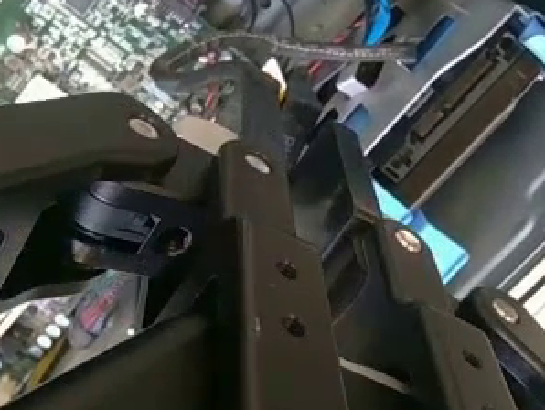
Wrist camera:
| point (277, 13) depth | 36.4 cm. |
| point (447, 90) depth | 24.3 cm. |
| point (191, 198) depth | 11.5 cm. |
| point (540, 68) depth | 23.7 cm. |
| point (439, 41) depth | 25.7 cm. |
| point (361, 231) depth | 13.1 cm. |
